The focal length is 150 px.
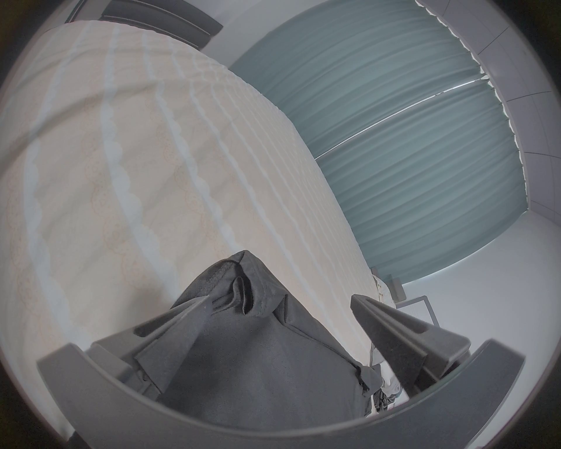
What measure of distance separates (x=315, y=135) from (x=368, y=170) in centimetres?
58.9

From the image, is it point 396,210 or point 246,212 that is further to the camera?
point 396,210

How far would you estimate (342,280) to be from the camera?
38.9cm

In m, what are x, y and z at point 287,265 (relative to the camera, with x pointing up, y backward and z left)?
(-0.059, -0.210, -0.010)

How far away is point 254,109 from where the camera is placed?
40.5 centimetres

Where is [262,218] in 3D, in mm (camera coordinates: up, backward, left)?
(8, -211, 24)

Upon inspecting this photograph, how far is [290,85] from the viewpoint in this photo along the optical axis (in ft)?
3.888

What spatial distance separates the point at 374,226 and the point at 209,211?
1558 mm

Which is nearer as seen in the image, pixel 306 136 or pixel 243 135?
pixel 243 135

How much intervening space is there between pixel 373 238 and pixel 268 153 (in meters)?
1.456

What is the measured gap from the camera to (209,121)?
0.196 meters

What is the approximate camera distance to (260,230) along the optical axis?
0.645 feet

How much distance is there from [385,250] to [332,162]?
1.046 m

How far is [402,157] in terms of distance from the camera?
3.414 ft

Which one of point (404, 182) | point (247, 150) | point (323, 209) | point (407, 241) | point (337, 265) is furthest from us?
point (407, 241)

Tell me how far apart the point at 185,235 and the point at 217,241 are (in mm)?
32

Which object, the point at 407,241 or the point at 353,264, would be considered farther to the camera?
the point at 407,241

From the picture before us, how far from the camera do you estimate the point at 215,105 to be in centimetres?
22.8

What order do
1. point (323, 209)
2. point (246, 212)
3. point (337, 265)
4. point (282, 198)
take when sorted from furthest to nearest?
point (323, 209), point (337, 265), point (282, 198), point (246, 212)

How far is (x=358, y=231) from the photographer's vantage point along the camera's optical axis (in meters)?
1.413

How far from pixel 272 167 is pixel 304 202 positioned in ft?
0.408

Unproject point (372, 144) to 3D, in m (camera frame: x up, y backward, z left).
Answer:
(0.705, -1.116, -0.818)

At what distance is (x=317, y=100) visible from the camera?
1157 mm
